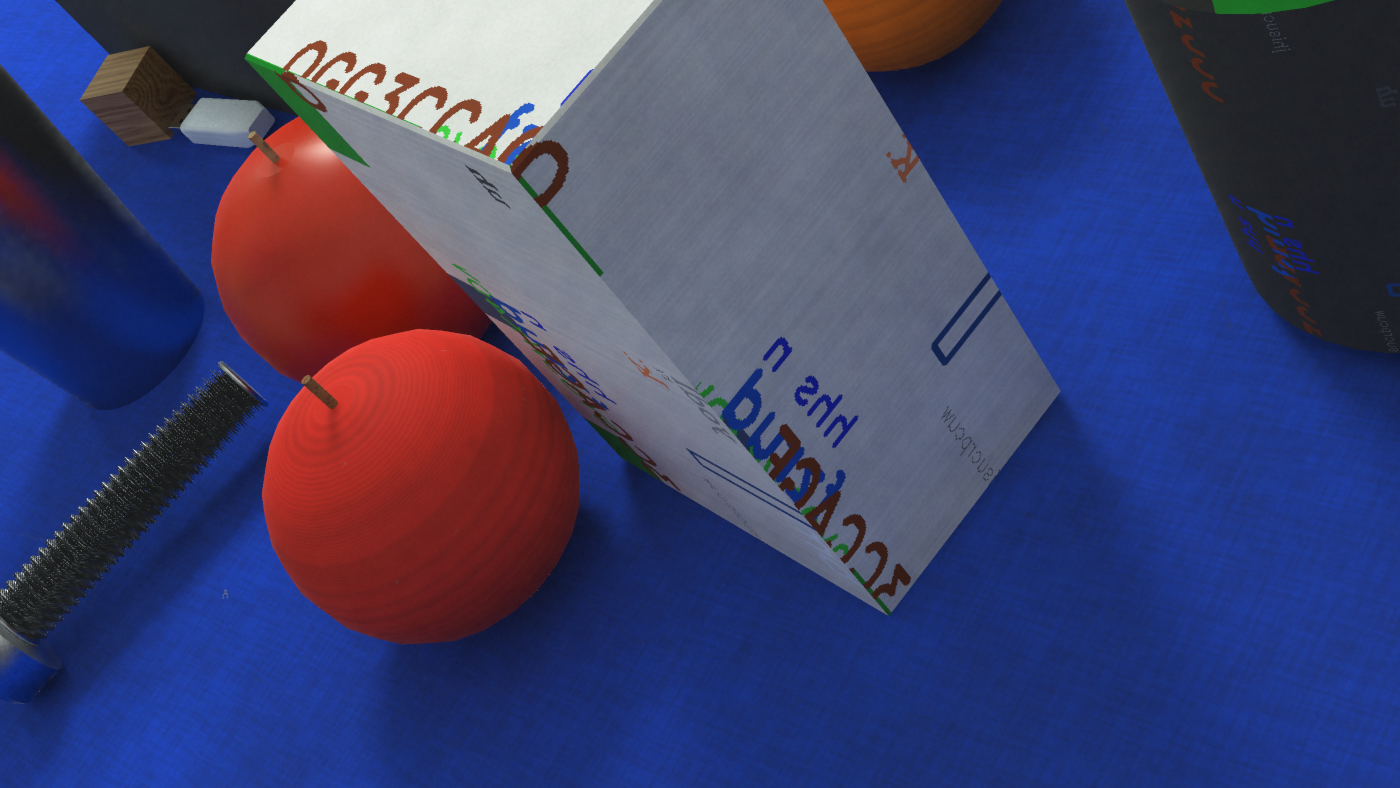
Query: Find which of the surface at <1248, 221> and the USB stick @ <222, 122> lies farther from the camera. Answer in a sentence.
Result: Between the surface at <1248, 221> and the USB stick @ <222, 122>, the more distant from the lens is the USB stick @ <222, 122>.
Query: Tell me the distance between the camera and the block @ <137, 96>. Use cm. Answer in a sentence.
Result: From the viewpoint of this photo, the block @ <137, 96> is 67.4 cm away.
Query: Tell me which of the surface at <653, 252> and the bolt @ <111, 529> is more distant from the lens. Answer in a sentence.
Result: From the camera's viewpoint, the farther of the surface at <653, 252> and the bolt @ <111, 529> is the bolt @ <111, 529>.
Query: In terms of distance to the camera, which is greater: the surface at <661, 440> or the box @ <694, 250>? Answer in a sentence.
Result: Looking at the surface at <661, 440> and the box @ <694, 250>, the one further back is the surface at <661, 440>.
